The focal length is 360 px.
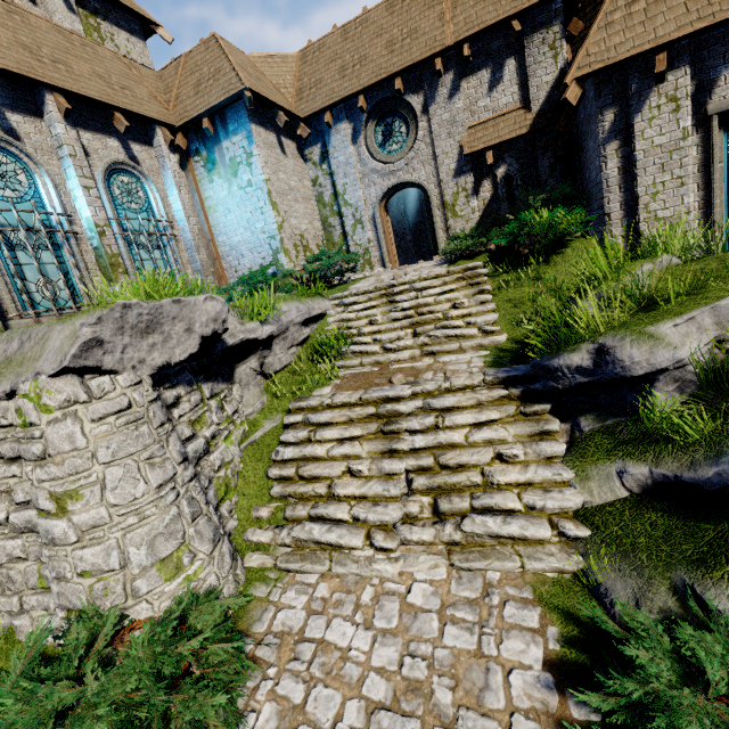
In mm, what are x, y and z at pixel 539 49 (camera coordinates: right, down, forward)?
(4958, -8931, 10336)

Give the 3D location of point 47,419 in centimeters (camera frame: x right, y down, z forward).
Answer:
(-375, 65, 430)

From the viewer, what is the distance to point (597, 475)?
4.71m

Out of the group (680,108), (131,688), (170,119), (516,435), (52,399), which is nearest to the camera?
(131,688)

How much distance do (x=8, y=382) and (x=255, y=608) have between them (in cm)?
431

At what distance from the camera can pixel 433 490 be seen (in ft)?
17.8

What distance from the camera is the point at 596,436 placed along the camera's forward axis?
5.07 meters

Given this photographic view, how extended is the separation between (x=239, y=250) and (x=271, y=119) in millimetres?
4519

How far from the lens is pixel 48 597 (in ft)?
15.5

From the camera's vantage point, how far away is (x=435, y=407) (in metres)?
6.37

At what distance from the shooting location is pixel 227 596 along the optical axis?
4.84m

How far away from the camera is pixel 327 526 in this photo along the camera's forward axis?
215 inches

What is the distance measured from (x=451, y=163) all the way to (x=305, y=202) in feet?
17.8

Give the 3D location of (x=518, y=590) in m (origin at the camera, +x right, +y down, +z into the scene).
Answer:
(1.77, 2.60, 4.18)

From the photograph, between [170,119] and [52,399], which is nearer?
[52,399]

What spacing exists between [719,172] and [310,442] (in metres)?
10.2

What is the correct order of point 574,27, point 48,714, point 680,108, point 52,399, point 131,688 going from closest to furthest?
1. point 48,714
2. point 131,688
3. point 52,399
4. point 680,108
5. point 574,27

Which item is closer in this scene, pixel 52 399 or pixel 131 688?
pixel 131 688

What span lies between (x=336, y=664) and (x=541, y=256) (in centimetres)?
931

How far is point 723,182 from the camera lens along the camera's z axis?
25.4 ft

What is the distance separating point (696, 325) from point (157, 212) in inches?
528

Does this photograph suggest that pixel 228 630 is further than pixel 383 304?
No

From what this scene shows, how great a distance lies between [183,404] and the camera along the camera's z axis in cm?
596
